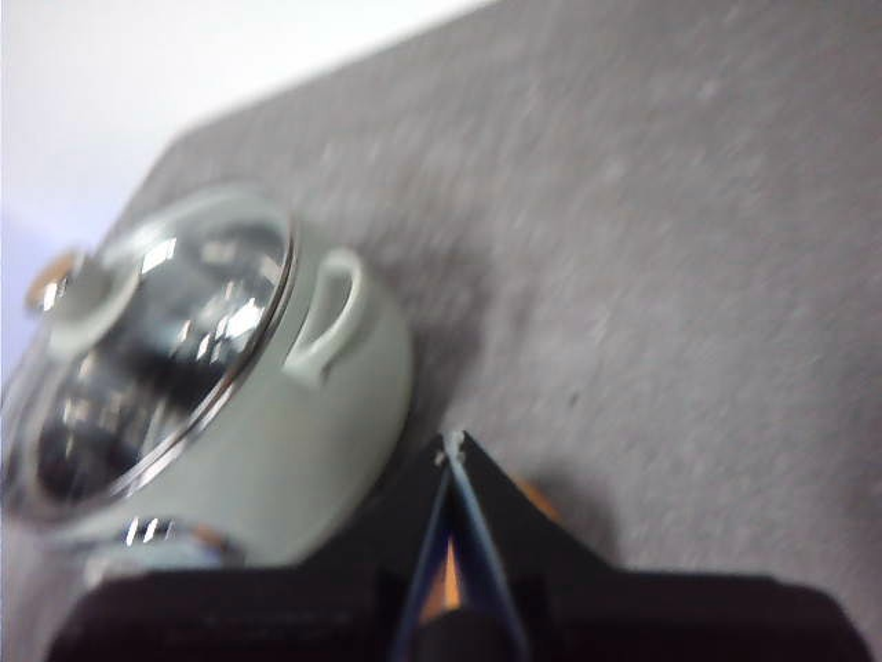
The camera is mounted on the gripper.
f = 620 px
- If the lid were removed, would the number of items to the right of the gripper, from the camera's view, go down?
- No
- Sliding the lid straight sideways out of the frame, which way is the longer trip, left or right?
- Right
